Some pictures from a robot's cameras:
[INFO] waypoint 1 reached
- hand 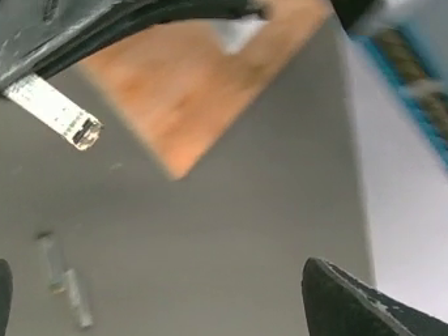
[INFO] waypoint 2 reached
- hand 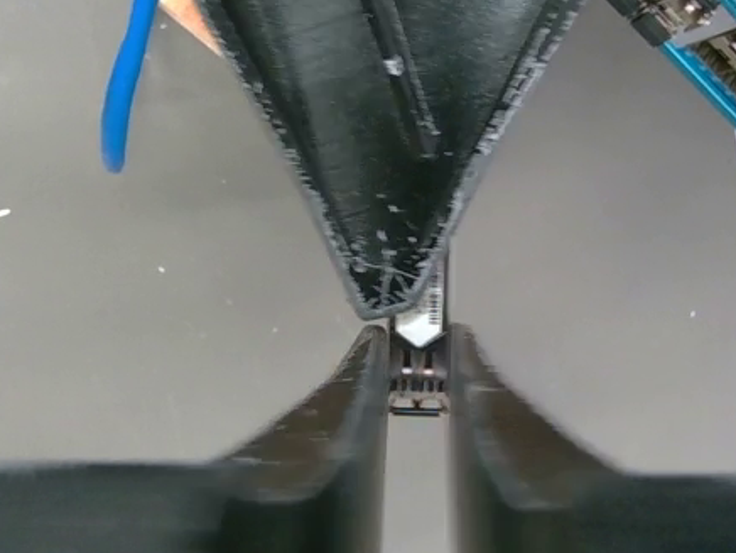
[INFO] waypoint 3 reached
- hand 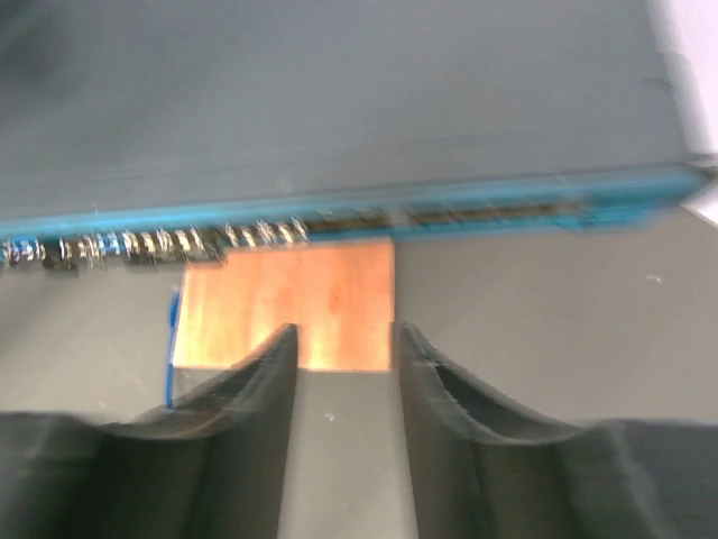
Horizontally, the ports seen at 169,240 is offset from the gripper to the left.
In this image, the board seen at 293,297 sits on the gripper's left.
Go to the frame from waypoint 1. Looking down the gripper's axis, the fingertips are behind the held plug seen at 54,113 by 7.9 centimeters.
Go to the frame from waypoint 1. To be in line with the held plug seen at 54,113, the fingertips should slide 4.1 centimeters left.
